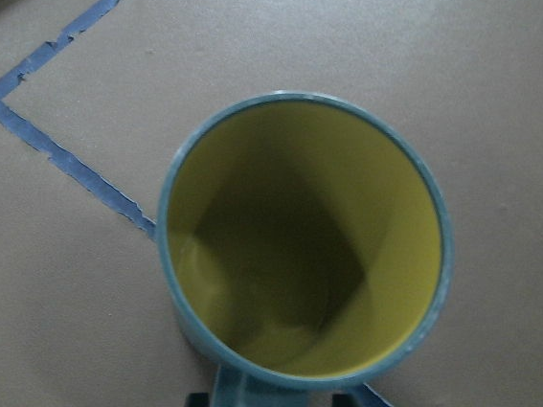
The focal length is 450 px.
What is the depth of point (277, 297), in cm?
20.3
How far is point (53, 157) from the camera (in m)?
0.219
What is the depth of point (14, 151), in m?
0.218
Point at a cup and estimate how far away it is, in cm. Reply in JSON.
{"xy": [303, 232], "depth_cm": 20.8}
